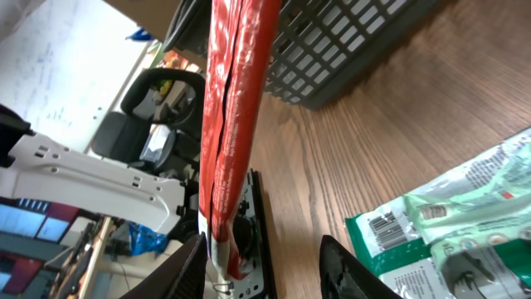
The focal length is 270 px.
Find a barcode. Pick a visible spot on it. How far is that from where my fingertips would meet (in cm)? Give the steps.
Where the fingertips would meet: pixel (262, 248), depth ≈ 9.5 cm
Barcode: pixel (386, 228), depth ≈ 29.9 cm
Ahead = object depth - fingertip depth = 29.9 - 9.5 = 20.4 cm
Right of the fingertips ≈ 13.8 cm
Down from the fingertips ≈ 5.4 cm
Total distance = √(ahead² + right² + down²) = √(20.4² + 13.8² + 5.4²) = 25.2 cm
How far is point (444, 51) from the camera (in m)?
0.353
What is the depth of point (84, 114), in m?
2.610
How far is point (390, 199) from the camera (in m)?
0.324
